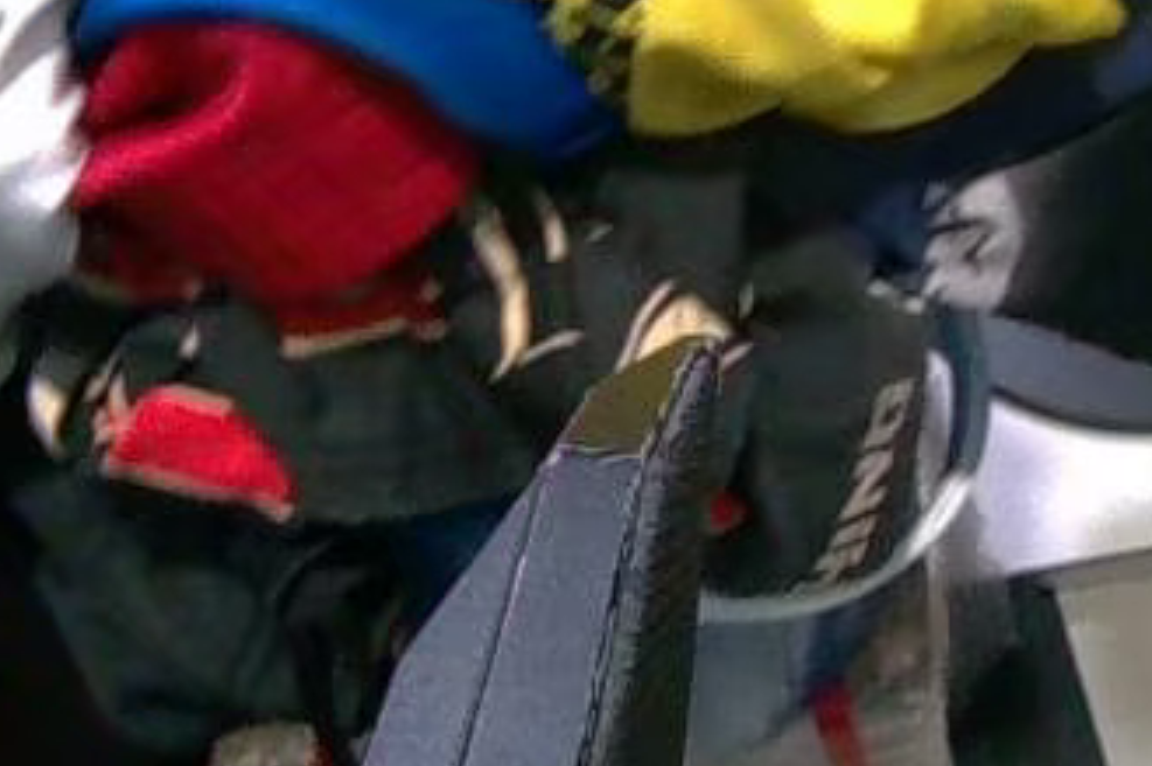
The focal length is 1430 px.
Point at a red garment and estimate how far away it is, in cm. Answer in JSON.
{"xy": [271, 169], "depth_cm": 27.3}
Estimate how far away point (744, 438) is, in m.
0.31
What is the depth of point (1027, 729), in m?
0.81
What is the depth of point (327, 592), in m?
0.33
